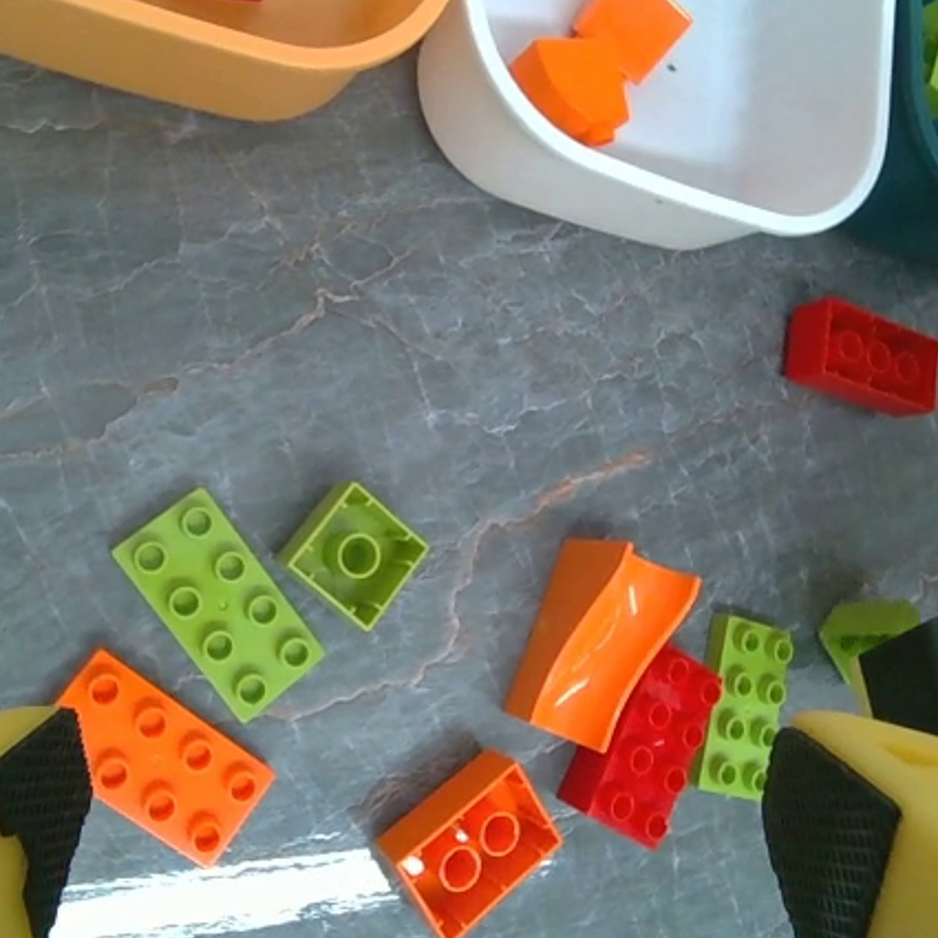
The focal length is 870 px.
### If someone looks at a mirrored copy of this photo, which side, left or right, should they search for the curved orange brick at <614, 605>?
left

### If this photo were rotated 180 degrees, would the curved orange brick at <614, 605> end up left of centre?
yes

